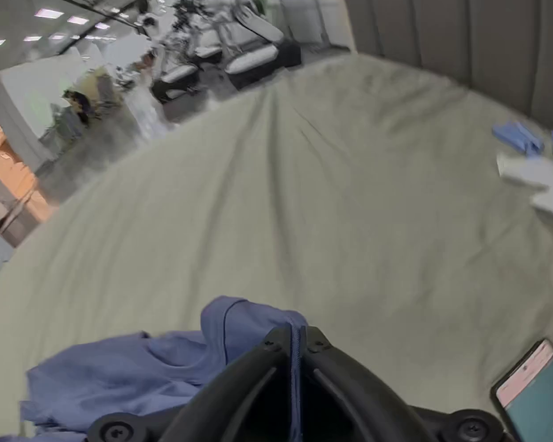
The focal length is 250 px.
> Is the spot at (197, 105) or is the spot at (500, 194) the farther one from the camera?
the spot at (197, 105)
> How far away does the spot at (177, 206) sit from the point where this was shot?
16.4 inches
> Okay, the spot at (334, 165) versus the spot at (124, 200): which one's closer to the camera?
the spot at (334, 165)
